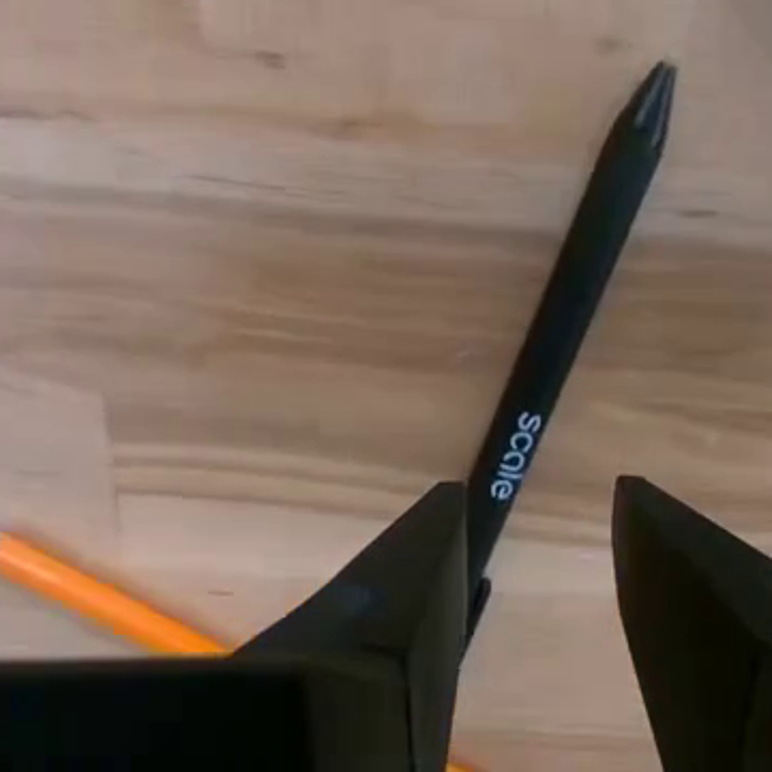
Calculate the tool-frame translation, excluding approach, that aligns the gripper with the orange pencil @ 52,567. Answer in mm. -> Shift 97 mm to the left and 30 mm down.
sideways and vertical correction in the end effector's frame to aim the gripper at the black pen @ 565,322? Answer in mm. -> Aligning the claw with the black pen @ 565,322 in gripper coordinates takes 8 mm to the right and 21 mm up.
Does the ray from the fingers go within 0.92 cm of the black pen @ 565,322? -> No.
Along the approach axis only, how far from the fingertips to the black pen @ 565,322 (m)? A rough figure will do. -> About 0.03 m, forward only.
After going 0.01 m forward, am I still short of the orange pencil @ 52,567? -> Yes.
